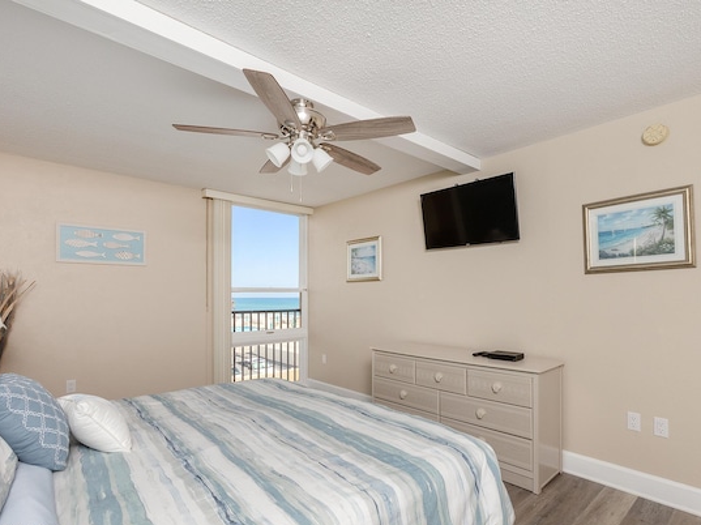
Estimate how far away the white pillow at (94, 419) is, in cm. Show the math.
Edge pixels: (57, 399), (129, 451)
Actual size ≈ 36.2 cm
Apparent size = √((129 − 57)² + (451 − 399)²) = 89 px
Focal length ≈ 380 px
Depth = focal length × actual size ÷ apparent size = 380 × 36.2 ÷ 89 = 154.6 cm
